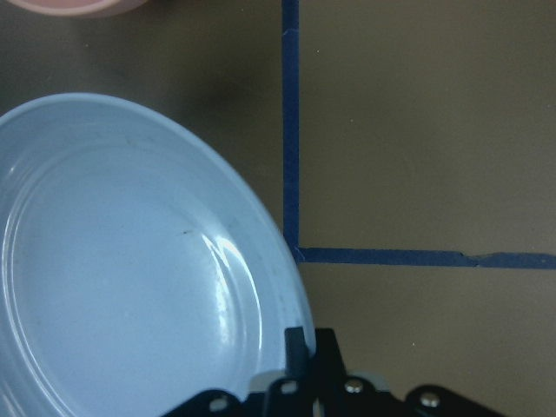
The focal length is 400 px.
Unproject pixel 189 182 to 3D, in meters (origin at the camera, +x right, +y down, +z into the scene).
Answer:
(-0.037, -0.011, 0.165)

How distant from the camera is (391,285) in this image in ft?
0.843

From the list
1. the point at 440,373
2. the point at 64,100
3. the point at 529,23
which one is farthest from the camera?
the point at 440,373

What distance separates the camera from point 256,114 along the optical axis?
0.818 feet

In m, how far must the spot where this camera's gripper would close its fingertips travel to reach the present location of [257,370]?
0.029

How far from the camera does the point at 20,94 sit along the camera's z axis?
0.265m

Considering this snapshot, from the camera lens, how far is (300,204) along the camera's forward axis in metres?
0.255

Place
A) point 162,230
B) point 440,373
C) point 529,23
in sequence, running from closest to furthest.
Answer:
point 162,230 < point 529,23 < point 440,373

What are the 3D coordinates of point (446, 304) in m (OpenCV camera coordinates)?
(0.105, 0.061, 0.255)

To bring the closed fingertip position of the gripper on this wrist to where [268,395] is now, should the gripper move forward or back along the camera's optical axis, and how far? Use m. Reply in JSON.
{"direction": "back", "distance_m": 0.050}

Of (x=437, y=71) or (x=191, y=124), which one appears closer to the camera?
(x=437, y=71)

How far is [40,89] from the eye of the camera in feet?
0.861

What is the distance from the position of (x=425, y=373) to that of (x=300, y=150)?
16.6cm

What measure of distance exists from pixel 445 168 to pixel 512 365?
134 mm

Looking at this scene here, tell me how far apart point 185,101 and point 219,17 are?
5.4 cm

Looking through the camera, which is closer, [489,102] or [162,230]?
[162,230]

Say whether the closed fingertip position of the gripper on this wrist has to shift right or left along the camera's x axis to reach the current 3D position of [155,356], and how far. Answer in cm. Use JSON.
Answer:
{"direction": "left", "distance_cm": 6.7}

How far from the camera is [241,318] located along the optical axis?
0.173m

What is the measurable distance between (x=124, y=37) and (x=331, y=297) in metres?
0.210

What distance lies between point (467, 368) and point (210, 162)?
0.216 m

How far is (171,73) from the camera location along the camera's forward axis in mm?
251

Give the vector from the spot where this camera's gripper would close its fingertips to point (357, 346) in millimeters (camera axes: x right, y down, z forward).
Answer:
(39, 33, 106)

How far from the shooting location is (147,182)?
0.167 m

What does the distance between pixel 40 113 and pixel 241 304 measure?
10.8 centimetres

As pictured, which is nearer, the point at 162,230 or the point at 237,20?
the point at 162,230

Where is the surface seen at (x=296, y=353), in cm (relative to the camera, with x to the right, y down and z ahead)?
(0.6, 4.9, 13.6)

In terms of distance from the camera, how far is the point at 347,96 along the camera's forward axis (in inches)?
9.52
